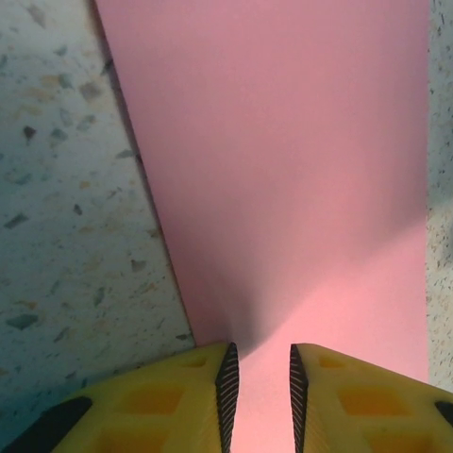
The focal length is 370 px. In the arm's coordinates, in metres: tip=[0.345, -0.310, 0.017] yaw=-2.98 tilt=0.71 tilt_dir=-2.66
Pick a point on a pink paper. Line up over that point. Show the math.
Pink paper: pixel (278, 112)
Going straight down, the gripper lands at: (248, 350)
Gap right in the picture ≈ 0.009 m
Gap up in the picture ≈ 0.060 m
Picture right, in the arm's axes = (cos(yaw), sin(yaw)) = (cos(-2.98), sin(-2.98)) = (-0.987, -0.161)
Picture up, in the arm's axes = (-sin(yaw), cos(yaw)) = (0.161, -0.987)
Move = gap right × picture right + gap up × picture up = 0.009 × (-0.987, -0.161) + 0.060 × (0.161, -0.987) = (0.001, -0.061) m
New position = tip + move = (0.345, -0.310) + (0.001, -0.061) = (0.346, -0.371) m
Distance to move = √(0.001² + (-0.061)²) = 0.061 m
Lined up before moving (within 0.02 m)? 0.061 ≥ 0.02, so no
